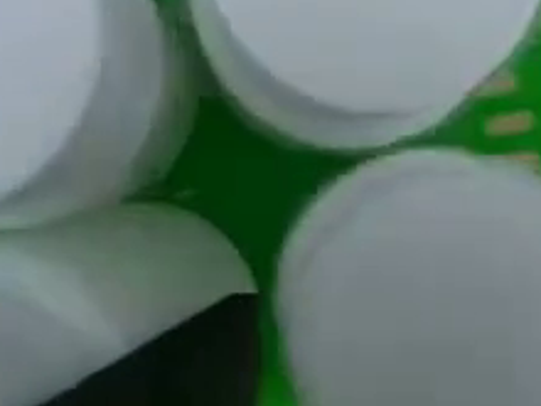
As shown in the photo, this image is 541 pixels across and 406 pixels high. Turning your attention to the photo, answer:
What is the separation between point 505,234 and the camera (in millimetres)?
84

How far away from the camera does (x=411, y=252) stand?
0.085m

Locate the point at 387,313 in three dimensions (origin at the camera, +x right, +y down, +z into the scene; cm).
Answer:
(1.3, 1.2, 8.5)

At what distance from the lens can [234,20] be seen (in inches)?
3.28

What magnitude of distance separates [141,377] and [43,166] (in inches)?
0.92

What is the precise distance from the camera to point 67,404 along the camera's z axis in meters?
0.075

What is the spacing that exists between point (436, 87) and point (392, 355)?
2.9cm

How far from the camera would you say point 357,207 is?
86 millimetres

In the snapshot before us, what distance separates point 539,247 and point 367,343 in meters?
0.021

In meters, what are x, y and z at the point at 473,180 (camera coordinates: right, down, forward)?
(0.022, -0.002, 0.085)

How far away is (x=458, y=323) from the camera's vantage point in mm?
85

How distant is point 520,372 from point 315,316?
0.076 feet

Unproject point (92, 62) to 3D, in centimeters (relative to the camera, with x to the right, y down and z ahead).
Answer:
(-1.8, -1.4, 8.3)

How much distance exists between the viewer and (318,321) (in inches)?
3.39

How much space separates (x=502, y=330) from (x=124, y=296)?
4.3cm

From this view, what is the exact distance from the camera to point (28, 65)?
84 mm

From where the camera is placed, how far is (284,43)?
83 mm
